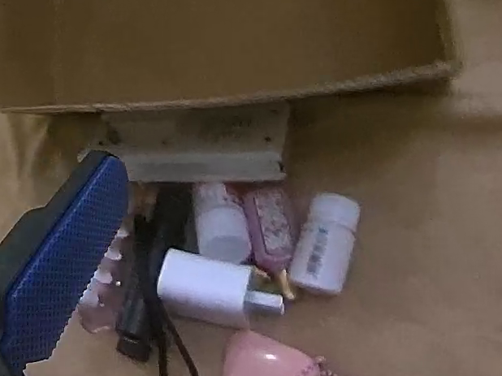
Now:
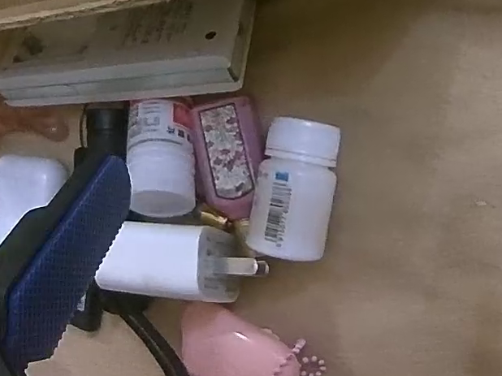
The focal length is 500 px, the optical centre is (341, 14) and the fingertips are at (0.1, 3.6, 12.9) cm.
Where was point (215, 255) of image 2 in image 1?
[259, 290]
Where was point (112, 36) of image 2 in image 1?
[188, 136]
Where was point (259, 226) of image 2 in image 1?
[301, 265]
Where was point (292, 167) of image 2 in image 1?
[328, 226]
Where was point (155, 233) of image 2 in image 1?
[208, 265]
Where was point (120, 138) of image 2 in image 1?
[186, 206]
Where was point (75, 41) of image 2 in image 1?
[155, 136]
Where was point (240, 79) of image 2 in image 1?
[286, 171]
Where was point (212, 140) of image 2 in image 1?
[263, 214]
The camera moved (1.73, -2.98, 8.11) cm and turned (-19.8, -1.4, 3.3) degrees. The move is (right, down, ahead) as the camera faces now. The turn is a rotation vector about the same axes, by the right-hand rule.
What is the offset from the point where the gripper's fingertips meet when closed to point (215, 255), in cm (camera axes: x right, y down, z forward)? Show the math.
Same point in image 1: (259, 290)
Lens distortion: too large to triangulate
Depth by eye ≈ 15.4 cm
Right of the camera ≈ -4.3 cm
Down from the camera ≈ 8.3 cm
Offset = (right, down, depth) - fingertips = (-4.3, 8.3, 15.4) - (0.1, 3.6, 12.9) = (-4.4, 4.7, 2.5) cm
Between the fingers? no
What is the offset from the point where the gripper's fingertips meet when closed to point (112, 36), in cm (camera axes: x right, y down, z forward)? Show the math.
Same point in image 1: (188, 136)
Lens distortion: too large to triangulate
Depth by eye ≈ 18.3 cm
Right of the camera ≈ -9.0 cm
Down from the camera ≈ 0.9 cm
Offset = (right, down, depth) - fingertips = (-9.0, 0.9, 18.3) - (0.1, 3.6, 12.9) = (-9.1, -2.7, 5.4) cm
Between the fingers? no
